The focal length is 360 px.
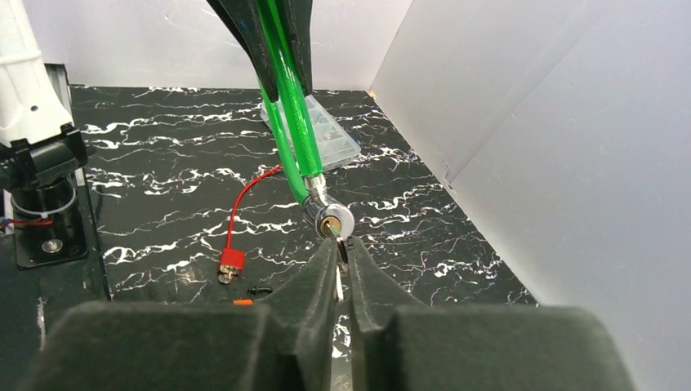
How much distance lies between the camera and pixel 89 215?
494 millimetres

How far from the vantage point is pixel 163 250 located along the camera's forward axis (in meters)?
0.502

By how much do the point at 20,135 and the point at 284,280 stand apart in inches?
14.05

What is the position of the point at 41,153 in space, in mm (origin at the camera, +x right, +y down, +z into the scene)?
(-328, -46, 379)

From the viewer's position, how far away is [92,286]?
1.445 ft

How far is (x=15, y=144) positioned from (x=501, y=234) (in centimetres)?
82.5

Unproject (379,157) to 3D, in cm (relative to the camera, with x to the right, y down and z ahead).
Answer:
(8.1, -9.0, 84.9)

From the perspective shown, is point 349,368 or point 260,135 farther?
point 260,135

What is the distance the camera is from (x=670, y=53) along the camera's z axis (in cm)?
52.8

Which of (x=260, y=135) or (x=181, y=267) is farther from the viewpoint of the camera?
(x=260, y=135)

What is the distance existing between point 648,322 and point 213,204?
767 mm

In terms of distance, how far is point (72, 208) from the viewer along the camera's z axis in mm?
479

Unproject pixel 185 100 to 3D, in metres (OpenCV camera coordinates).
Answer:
(-0.329, -0.194, 0.725)

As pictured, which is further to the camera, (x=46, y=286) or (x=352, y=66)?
(x=352, y=66)

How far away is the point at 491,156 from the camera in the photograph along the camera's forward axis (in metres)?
0.785

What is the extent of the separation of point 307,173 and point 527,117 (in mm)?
660

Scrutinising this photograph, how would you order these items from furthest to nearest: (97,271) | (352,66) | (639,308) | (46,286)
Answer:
1. (352,66)
2. (639,308)
3. (97,271)
4. (46,286)

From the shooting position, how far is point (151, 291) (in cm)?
45.9

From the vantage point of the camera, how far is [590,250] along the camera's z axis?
0.653 m

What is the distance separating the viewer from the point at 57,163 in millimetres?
398

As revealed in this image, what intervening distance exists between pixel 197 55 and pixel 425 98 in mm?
547

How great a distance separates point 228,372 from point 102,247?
1.795 feet

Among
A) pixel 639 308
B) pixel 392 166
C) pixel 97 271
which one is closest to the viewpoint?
pixel 97 271
